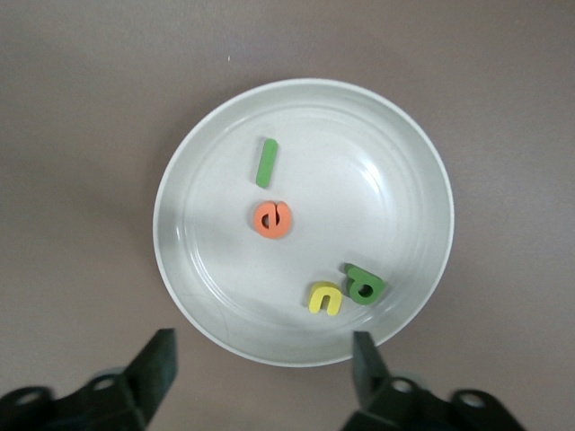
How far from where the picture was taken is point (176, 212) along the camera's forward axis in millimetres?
230

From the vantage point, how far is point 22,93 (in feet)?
0.719

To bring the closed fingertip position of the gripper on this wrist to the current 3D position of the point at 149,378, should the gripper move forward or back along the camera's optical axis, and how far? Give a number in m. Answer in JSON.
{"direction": "back", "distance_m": 0.040}

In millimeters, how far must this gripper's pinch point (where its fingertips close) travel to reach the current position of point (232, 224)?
102

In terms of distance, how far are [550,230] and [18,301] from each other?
1.339ft

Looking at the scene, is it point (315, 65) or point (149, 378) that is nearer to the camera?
point (149, 378)

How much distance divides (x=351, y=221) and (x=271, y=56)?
4.88 inches

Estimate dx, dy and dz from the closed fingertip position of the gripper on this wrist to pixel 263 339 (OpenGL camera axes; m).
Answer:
(-0.009, -0.033, -0.098)

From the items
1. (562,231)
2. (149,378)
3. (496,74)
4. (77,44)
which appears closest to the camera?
(149,378)

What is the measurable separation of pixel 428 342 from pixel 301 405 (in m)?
0.120

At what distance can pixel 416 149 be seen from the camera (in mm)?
225

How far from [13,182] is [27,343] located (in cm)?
12.6

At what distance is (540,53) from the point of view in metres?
0.233

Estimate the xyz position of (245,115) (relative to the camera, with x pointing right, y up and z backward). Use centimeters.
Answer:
(-2.8, 6.3, -21.7)

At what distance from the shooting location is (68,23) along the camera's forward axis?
21.1 cm

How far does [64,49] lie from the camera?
0.703 ft

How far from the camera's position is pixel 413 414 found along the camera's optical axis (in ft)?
0.318

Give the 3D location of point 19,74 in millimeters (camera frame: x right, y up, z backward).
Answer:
(-170, 89, -216)

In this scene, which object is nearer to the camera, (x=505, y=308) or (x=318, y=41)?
(x=318, y=41)

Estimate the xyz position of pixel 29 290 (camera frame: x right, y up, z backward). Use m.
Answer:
(-0.192, -0.054, -0.254)

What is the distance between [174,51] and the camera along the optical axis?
219mm

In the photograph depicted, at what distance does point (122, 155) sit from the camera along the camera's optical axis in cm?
23.3

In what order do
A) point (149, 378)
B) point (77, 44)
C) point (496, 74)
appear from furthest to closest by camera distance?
point (496, 74)
point (77, 44)
point (149, 378)

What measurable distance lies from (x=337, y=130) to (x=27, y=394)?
0.661ft

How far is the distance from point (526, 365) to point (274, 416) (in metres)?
0.224

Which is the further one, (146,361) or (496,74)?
(496,74)

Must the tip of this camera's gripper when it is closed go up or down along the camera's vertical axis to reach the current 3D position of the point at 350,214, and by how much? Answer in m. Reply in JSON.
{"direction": "up", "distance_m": 0.062}
